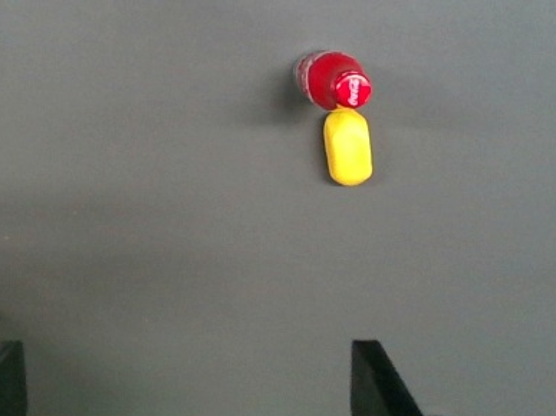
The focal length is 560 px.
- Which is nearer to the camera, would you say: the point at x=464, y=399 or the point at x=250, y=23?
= point at x=250, y=23
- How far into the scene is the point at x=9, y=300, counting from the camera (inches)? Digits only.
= 24.8
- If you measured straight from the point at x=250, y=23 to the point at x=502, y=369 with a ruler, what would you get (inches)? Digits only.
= 19.9
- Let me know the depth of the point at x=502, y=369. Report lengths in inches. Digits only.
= 28.0
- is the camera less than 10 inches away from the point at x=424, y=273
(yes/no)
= No
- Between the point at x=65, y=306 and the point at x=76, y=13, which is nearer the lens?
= point at x=76, y=13
